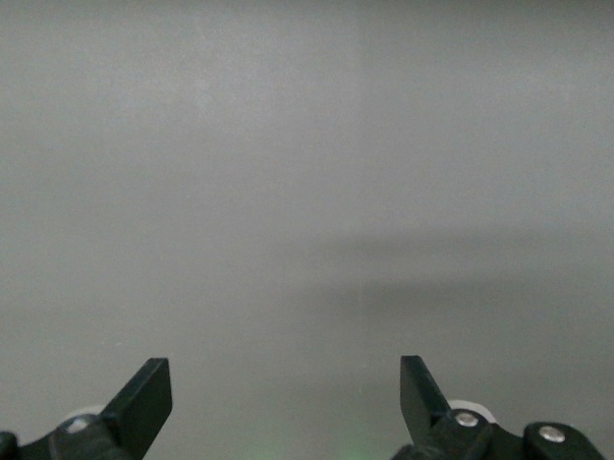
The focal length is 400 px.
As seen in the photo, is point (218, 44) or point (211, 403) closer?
point (218, 44)

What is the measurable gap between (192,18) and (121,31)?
0.096m

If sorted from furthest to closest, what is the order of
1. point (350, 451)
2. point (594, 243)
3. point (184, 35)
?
1. point (350, 451)
2. point (594, 243)
3. point (184, 35)

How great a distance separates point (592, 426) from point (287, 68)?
0.754 meters

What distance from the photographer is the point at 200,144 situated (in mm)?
554

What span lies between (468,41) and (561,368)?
1.728ft

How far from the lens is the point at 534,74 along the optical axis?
0.535 meters

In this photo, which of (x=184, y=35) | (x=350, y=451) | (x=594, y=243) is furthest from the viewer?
(x=350, y=451)

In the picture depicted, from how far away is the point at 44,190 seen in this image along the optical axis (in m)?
0.567

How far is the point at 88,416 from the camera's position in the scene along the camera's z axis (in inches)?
4.33

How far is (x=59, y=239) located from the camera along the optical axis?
0.583m

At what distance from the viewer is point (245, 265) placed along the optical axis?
59.0 cm

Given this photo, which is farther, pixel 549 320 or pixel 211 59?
pixel 549 320

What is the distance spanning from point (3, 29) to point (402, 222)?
598 mm

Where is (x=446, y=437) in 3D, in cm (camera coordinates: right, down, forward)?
(3.5, 5.2, 9.8)

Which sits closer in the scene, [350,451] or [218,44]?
[218,44]

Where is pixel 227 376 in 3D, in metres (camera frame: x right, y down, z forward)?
(-0.127, 0.234, 0.628)

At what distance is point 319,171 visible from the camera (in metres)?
0.562

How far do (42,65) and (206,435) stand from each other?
60.5 centimetres

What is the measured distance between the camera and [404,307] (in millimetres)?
604

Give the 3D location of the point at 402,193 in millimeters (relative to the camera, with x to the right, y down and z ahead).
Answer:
(138, -52, 568)

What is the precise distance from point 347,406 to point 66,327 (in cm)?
46.2

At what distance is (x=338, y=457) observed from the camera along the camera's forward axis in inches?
25.99
